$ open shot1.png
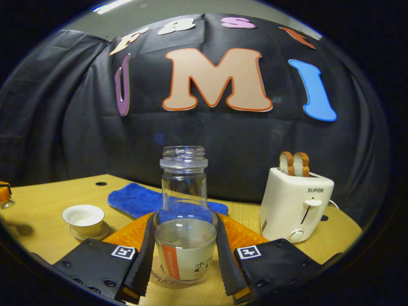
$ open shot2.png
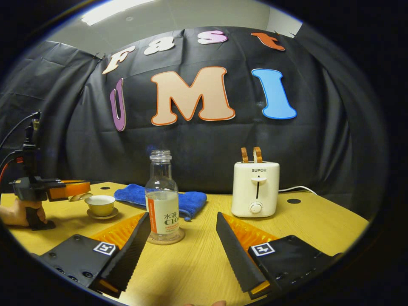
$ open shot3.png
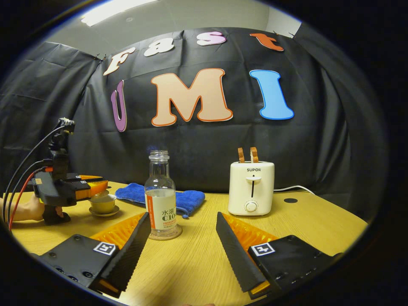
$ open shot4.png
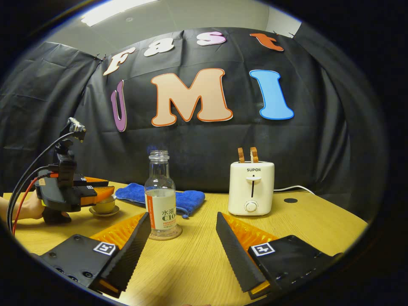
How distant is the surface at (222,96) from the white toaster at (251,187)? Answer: ~454 mm
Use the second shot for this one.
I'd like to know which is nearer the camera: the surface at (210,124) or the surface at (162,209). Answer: the surface at (162,209)
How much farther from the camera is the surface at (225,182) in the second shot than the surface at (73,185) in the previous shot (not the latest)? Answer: 405 mm
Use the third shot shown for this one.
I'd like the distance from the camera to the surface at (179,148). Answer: ~625 mm
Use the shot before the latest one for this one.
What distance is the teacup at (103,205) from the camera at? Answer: ~270 mm
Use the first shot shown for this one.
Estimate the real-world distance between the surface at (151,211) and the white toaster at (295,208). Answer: ~320 mm
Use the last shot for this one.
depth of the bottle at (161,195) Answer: ~240 mm
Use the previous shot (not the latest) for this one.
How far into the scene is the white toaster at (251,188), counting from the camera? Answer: ~336 mm
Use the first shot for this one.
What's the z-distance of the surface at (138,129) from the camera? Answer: ~524 mm
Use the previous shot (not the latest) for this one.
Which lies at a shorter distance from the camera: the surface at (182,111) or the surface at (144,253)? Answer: the surface at (144,253)
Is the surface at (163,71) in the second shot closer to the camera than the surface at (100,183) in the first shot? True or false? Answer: false
